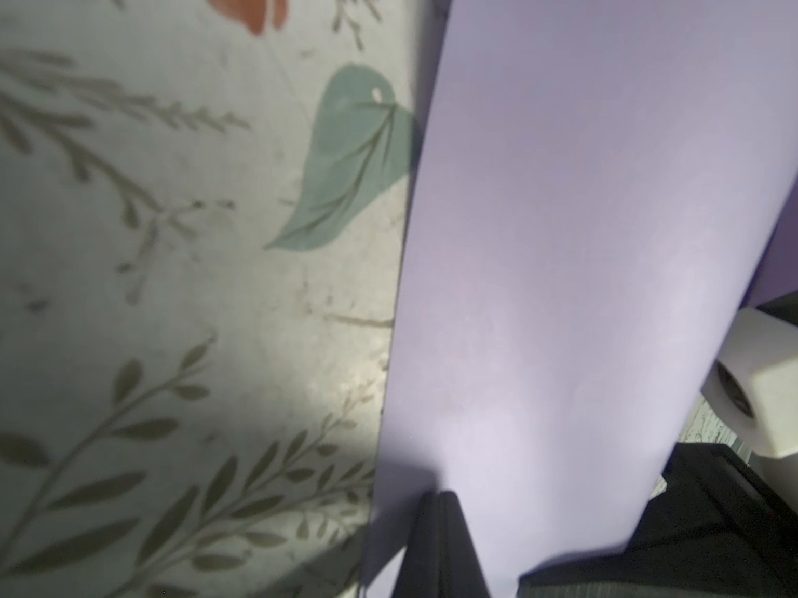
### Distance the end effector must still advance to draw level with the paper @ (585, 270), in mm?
10

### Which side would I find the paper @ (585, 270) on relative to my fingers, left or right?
right

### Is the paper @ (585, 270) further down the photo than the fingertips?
no

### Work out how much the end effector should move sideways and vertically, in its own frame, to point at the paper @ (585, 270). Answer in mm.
right: 33; up: 60

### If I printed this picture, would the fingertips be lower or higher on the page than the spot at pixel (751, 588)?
higher

